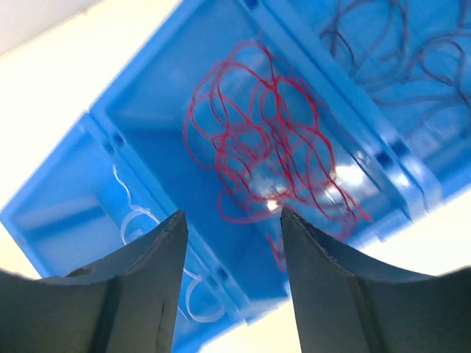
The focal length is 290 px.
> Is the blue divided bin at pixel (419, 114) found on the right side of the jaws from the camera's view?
yes
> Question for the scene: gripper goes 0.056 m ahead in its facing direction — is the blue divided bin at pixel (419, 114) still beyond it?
yes
